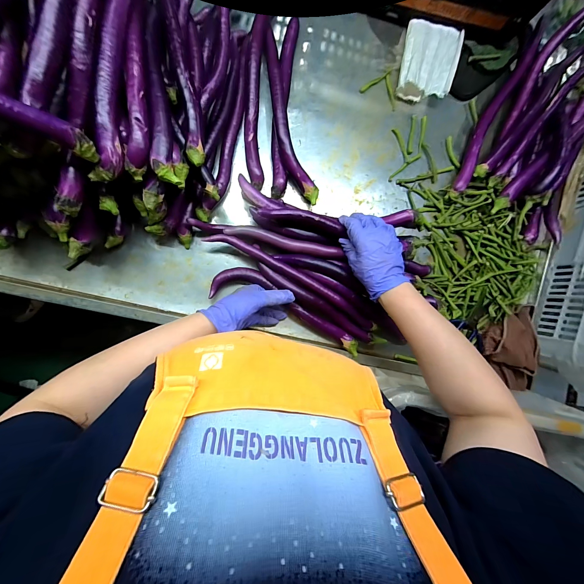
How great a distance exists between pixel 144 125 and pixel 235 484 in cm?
40.6

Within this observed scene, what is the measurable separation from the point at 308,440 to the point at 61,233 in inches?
17.87

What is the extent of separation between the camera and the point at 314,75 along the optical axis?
0.527 m

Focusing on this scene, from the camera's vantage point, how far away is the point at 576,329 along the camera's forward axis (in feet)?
1.855

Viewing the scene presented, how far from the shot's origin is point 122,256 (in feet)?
1.574

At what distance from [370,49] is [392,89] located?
9.1 cm

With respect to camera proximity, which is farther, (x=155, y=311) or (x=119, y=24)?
(x=155, y=311)

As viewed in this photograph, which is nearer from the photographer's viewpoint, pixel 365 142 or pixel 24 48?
pixel 24 48

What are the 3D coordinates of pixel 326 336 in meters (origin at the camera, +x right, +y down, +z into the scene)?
(0.069, 0.090, 0.522)

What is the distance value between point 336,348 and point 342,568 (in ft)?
1.302

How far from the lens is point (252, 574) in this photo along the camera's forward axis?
0.415 feet

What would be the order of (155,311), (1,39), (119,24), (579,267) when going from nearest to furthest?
(1,39) < (119,24) < (155,311) < (579,267)

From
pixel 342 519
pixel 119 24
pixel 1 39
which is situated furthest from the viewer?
pixel 119 24

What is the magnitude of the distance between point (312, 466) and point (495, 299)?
58.3 cm

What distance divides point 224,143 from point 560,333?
2.730 feet

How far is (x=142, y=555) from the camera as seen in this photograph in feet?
0.418

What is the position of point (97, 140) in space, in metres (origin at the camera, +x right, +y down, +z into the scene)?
(-0.243, -0.190, 0.326)

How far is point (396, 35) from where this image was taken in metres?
0.561

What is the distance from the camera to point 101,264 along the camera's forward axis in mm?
477

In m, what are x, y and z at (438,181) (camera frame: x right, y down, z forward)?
(0.320, -0.242, 0.570)

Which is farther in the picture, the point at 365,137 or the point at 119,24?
the point at 365,137

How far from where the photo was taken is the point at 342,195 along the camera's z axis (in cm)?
53.2

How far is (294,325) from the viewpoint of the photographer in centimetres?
53.3
